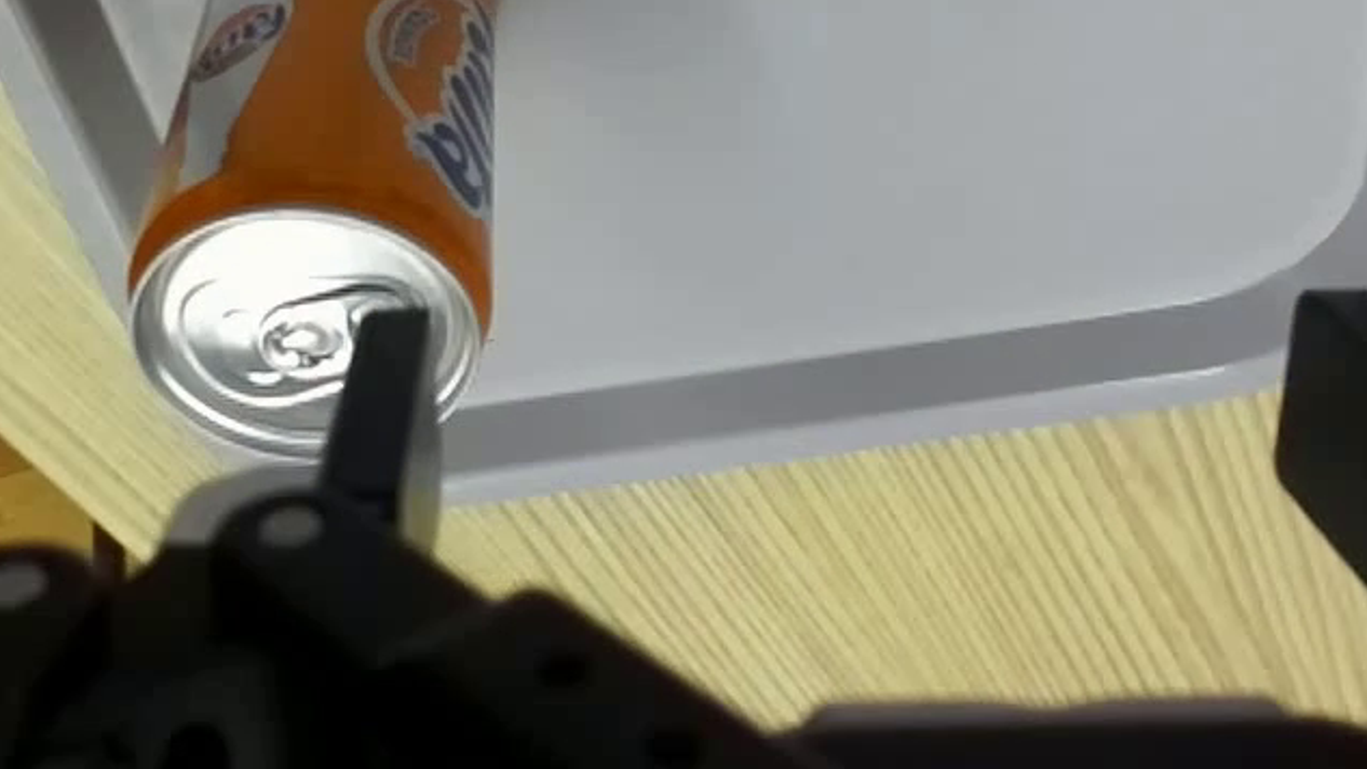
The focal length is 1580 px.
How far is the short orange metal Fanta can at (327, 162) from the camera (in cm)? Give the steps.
True span ≈ 5.4 cm
Endpoints: (161, 161), (494, 164)
Span in pixels = √((494 - 161)² + (164 - 161)²) = 333 px
Depth = focal length · true span / span in pixels = 1580 · 5.4 / 333 = 25.6 cm
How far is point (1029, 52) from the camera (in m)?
0.338
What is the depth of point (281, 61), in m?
0.254
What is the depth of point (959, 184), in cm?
36.0
